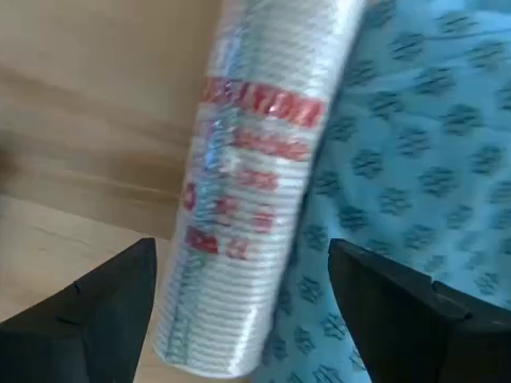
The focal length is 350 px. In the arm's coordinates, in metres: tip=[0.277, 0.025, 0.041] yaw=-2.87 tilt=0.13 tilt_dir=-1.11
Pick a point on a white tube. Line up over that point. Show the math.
White tube: at (262, 171)
Where the gripper would land: (247, 237)
Gap right in the picture ~ 0.004 m
Gap up in the picture ~ 0.023 m
Picture right, in the arm's axes = (cos(yaw), sin(yaw)) = (cos(-2.87), sin(-2.87)) = (-0.963, -0.268)
Picture up, in the arm's axes = (-sin(yaw), cos(yaw)) = (0.268, -0.963)
Move = gap right * picture right + gap up * picture up = 0.004 * (-0.963, -0.268) + 0.023 * (0.268, -0.963) = (0.002, -0.023) m
Target = tip + move = (0.277, 0.025) + (0.002, -0.023) = (0.279, 0.002) m
Distance to move = sqrt(0.002**2 + (-0.023)**2) = 0.023 m
Lined up already (within 0.02 m)? 0.023 >= 0.02, so no
